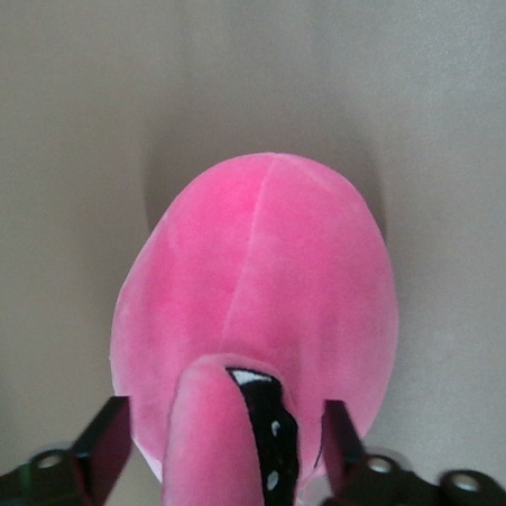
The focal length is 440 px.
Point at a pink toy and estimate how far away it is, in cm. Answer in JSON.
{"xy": [256, 310], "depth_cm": 15.1}
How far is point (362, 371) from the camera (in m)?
0.17
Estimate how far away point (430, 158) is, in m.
0.23
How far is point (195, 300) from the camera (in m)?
0.16
